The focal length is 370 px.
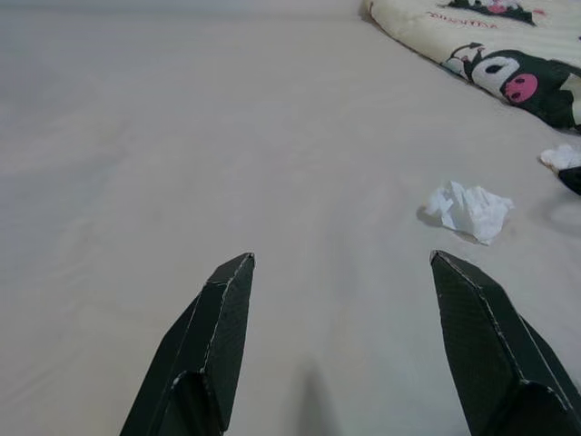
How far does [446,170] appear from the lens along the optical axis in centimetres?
34.2

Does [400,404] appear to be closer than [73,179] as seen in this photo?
Yes

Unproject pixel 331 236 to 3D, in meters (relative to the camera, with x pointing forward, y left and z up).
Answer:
(0.260, -0.025, -0.014)

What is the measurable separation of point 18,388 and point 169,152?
0.720 feet

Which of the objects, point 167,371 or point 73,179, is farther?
point 73,179

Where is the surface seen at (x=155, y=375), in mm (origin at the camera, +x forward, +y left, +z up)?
(65, 25, -28)

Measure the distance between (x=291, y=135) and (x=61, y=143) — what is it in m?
0.216

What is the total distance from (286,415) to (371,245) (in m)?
0.127

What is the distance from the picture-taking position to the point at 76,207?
266mm

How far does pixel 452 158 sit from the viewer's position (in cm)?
36.2

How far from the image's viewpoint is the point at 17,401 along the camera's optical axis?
0.531 ft

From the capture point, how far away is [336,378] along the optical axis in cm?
18.0

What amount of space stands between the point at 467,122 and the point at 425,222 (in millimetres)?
228

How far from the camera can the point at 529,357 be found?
0.222 feet

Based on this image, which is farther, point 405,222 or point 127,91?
point 127,91

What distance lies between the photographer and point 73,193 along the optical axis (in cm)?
27.9

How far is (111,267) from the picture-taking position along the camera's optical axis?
225mm

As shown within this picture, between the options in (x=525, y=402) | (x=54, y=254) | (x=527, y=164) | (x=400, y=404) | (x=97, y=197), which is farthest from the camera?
(x=527, y=164)

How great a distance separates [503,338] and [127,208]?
25.9 cm

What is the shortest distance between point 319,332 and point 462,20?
0.764 metres

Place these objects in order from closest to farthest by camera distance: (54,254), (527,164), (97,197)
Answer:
(54,254)
(97,197)
(527,164)

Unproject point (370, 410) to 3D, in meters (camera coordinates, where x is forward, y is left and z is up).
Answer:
(0.172, -0.035, -0.090)

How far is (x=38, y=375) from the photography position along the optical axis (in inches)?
6.73
